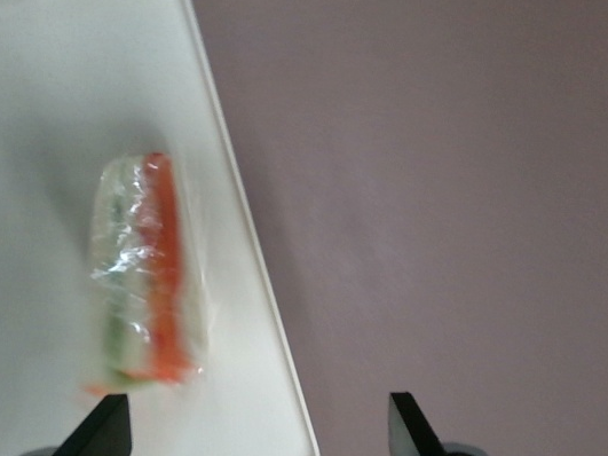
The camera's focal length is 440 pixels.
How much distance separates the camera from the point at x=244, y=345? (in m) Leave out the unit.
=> 0.291
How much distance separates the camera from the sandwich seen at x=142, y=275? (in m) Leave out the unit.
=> 0.246
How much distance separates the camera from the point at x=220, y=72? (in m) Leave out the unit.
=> 0.273
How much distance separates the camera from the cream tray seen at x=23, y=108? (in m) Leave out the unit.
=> 0.259
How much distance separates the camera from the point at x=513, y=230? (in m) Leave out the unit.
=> 0.309
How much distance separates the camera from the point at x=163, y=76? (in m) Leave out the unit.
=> 0.268
